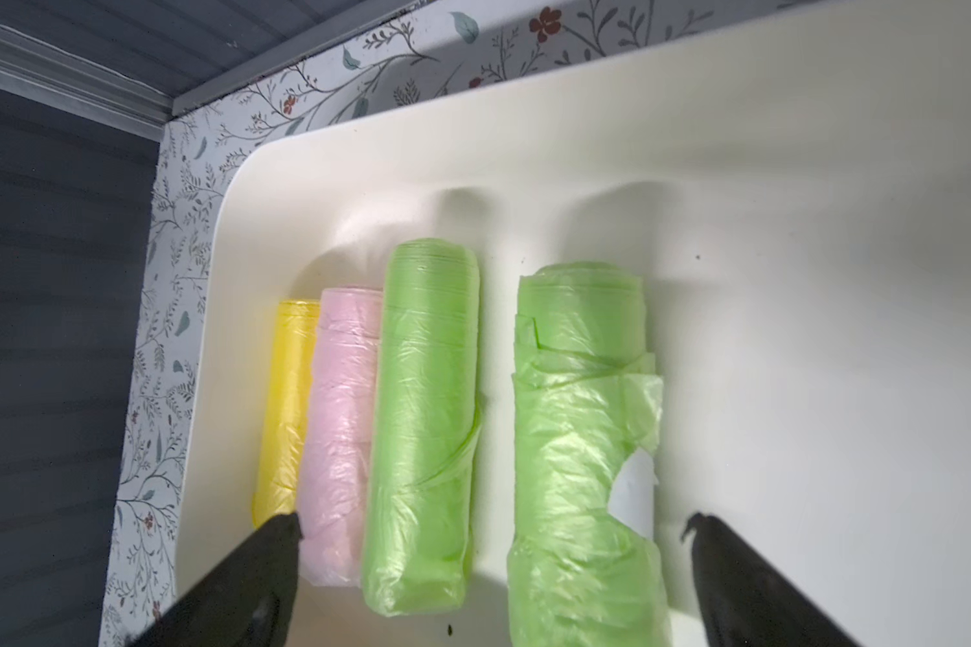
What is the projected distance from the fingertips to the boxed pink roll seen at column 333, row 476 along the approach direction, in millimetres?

Around 92 mm.

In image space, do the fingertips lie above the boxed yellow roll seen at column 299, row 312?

No.

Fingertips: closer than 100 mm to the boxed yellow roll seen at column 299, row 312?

No.

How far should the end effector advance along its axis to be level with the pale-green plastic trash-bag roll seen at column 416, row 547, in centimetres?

Around 5.9 cm.

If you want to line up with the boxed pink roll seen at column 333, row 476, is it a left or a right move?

Left.

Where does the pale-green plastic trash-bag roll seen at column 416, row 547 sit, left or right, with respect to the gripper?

Left.

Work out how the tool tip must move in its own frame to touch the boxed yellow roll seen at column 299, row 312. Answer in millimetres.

116 mm left, 34 mm down, 158 mm forward.

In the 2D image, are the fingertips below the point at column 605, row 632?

No.

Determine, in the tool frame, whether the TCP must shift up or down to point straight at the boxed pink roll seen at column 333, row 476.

Down.

